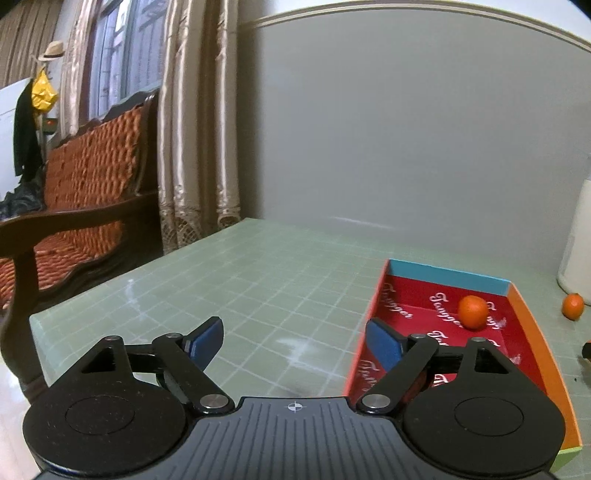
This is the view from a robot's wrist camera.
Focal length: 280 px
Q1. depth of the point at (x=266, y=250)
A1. The point at (x=266, y=250) has a depth from the camera of 47.7 centimeters.

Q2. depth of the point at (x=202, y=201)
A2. The point at (x=202, y=201) has a depth from the camera of 65.3 centimeters.

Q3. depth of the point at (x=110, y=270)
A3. The point at (x=110, y=270) has a depth from the camera of 63.2 centimeters.

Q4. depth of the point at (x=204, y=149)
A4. The point at (x=204, y=149) has a depth from the camera of 62.0 centimeters.

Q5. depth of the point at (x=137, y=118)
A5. The point at (x=137, y=118) has a depth from the camera of 65.4 centimeters.

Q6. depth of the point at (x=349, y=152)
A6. The point at (x=349, y=152) has a depth from the camera of 55.6 centimeters.

